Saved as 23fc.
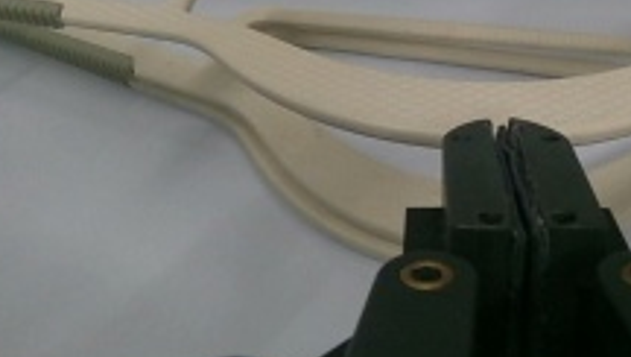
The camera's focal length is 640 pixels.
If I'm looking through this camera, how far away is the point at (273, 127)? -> 188 mm
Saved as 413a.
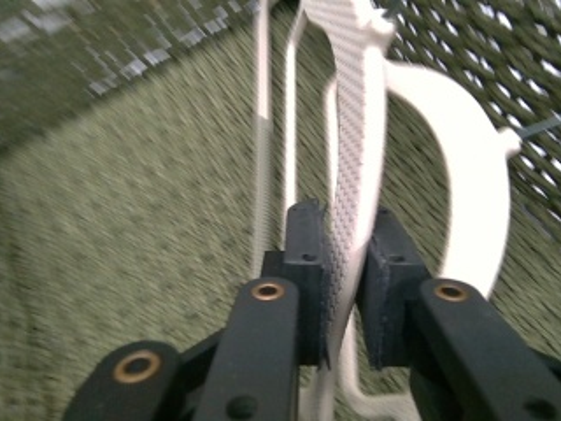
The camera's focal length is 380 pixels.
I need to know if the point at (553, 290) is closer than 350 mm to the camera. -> Yes
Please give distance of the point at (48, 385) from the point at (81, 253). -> 70 mm
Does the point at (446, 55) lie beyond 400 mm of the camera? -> No
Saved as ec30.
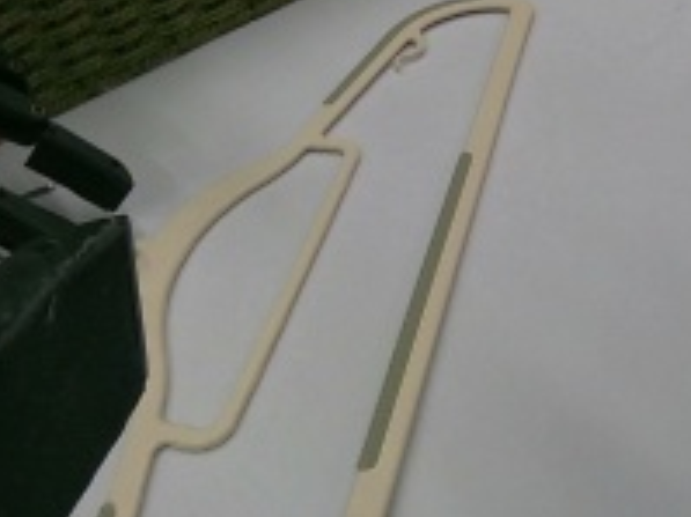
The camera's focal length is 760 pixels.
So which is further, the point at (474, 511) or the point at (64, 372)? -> The point at (474, 511)
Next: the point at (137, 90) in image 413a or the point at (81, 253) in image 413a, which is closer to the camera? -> The point at (81, 253) in image 413a
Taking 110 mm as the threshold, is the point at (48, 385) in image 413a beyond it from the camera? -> Yes
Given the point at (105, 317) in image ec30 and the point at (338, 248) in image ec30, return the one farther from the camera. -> The point at (338, 248) in image ec30
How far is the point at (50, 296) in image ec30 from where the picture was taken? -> 76 mm
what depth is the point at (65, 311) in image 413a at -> 213 mm
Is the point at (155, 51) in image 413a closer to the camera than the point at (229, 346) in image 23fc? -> No
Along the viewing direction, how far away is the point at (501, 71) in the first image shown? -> 190 mm
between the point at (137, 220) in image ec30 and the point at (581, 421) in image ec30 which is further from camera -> The point at (137, 220) in image ec30
